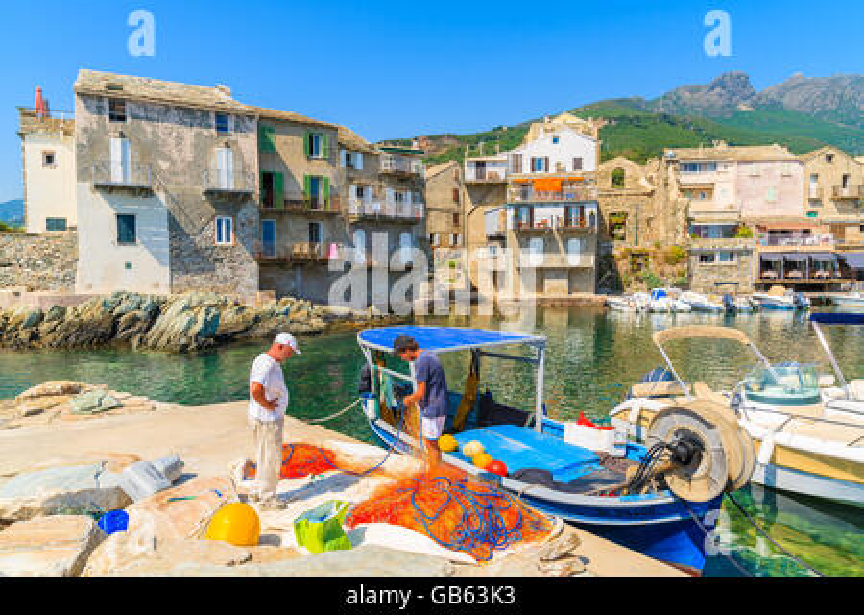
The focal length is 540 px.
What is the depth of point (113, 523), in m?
5.87
